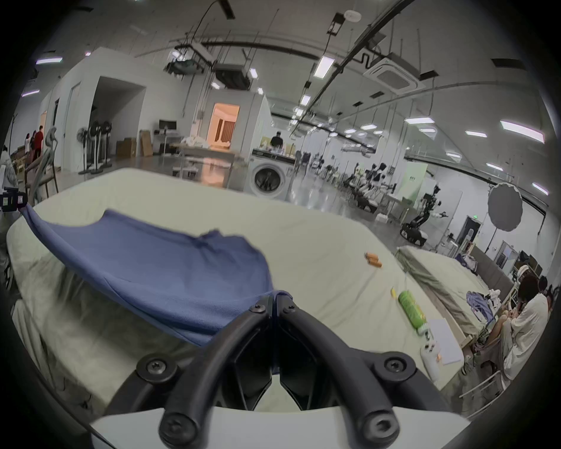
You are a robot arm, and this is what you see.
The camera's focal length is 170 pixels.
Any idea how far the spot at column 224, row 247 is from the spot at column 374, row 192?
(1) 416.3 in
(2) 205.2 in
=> 2
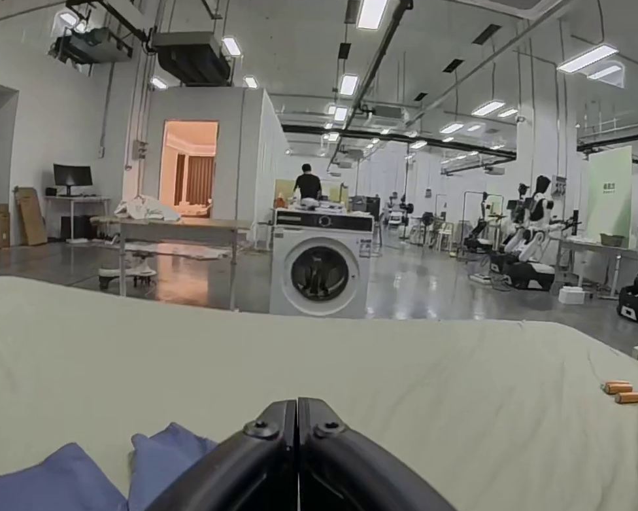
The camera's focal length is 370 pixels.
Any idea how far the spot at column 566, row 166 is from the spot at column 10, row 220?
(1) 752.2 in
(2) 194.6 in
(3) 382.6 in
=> 3
